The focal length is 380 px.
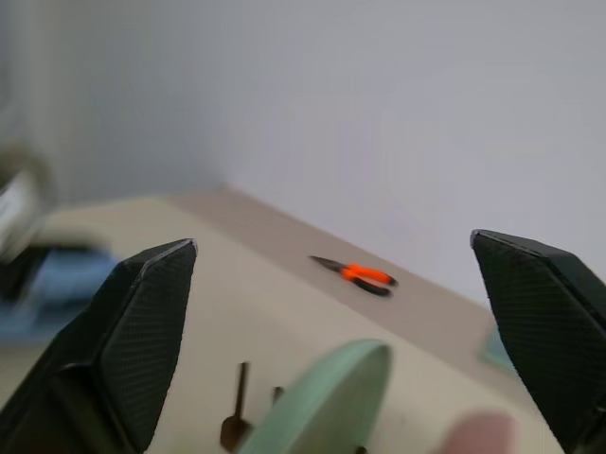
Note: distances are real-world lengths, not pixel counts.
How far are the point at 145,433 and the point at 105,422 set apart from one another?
0.011 m

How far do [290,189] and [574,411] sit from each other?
752 mm

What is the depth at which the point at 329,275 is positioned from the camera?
2.106 feet

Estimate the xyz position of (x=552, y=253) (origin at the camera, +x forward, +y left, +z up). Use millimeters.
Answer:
(75, -51, -5)

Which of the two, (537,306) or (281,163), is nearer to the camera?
(537,306)

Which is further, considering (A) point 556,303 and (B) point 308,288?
(B) point 308,288

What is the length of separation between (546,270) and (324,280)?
55.6 centimetres

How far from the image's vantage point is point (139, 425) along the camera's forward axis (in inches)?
2.64

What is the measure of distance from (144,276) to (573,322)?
77 mm

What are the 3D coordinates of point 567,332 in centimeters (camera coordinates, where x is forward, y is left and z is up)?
(6.6, -4.8, -1.9)

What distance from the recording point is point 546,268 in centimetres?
7.1

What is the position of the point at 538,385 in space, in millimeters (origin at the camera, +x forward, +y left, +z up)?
(75, -49, -32)

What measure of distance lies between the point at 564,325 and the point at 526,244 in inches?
0.79

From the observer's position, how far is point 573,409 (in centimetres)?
6.6

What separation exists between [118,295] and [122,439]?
0.024m

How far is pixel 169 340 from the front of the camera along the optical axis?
3.17 inches

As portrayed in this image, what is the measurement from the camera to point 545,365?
2.84 inches

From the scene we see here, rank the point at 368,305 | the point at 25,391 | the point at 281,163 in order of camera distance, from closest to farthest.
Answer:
1. the point at 25,391
2. the point at 368,305
3. the point at 281,163

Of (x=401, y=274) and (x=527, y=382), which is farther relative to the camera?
(x=401, y=274)

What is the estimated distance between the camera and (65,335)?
6.0 cm

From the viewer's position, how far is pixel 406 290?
2.054 feet

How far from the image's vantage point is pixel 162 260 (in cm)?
7.8

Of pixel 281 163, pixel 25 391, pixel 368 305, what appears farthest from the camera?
pixel 281 163
